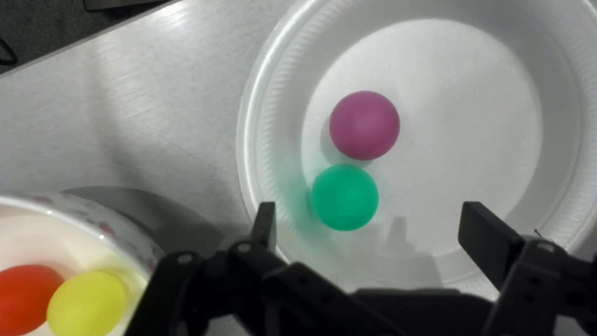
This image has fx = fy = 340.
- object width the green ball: 4.1 centimeters.
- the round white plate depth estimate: 21.9 centimeters.
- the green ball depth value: 20.0 centimeters.
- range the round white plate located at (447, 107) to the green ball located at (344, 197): 9.1 centimeters.
